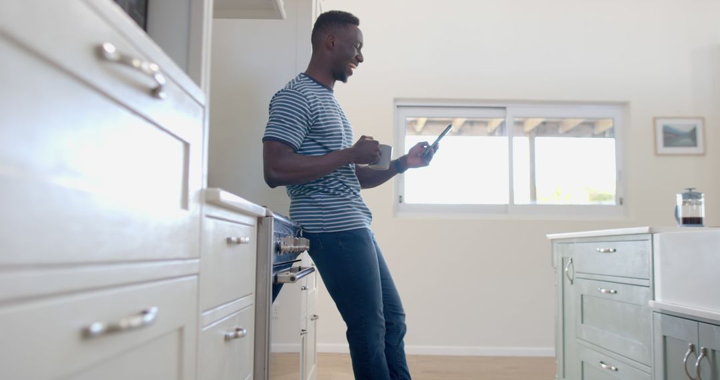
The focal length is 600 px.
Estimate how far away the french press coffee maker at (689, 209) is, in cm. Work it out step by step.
Edge pixels: (690, 187), (690, 226)
Physical span ≈ 17.1 cm
Span in the image = 226 - 187 = 39 px
Depth = focal length × physical span / span in the image = 600 × 17.1 / 39 = 263.1 cm
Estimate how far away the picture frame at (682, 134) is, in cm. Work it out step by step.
Edge pixels: (654, 136), (704, 136)
Physical span ≈ 34.7 cm
Span in the image = 704 - 654 = 50 px
Depth = focal length × physical span / span in the image = 600 × 34.7 / 50 = 416.4 cm
